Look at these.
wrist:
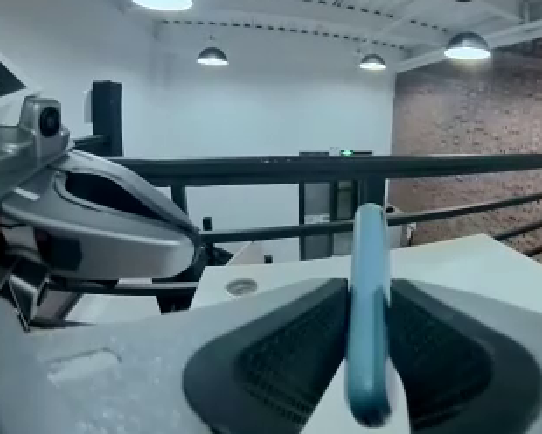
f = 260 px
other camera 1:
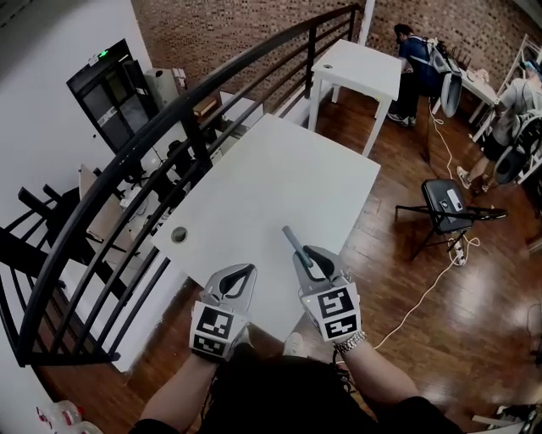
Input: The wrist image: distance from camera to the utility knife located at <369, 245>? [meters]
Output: In camera coordinates, the utility knife located at <369, 245> has a depth of 0.12 m.
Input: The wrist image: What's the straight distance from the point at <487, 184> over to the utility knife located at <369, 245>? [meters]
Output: The utility knife located at <369, 245> lies at a distance from the point at <487, 184> of about 4.06 m.
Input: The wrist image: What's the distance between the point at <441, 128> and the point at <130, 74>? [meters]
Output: The point at <130, 74> lies at a distance from the point at <441, 128> of about 5.14 m.
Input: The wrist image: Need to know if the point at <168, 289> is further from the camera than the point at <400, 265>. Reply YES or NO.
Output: YES
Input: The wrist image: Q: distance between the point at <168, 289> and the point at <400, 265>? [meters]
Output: The point at <168, 289> and the point at <400, 265> are 0.69 m apart.
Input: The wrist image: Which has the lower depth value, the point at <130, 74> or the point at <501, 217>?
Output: Of the point at <130, 74> and the point at <501, 217>, the lower depth value goes to the point at <501, 217>.
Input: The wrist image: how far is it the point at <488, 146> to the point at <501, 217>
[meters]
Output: Measured point to point, the point at <488, 146> and the point at <501, 217> are 1.07 m apart.
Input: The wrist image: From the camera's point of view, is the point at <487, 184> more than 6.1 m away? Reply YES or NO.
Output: NO
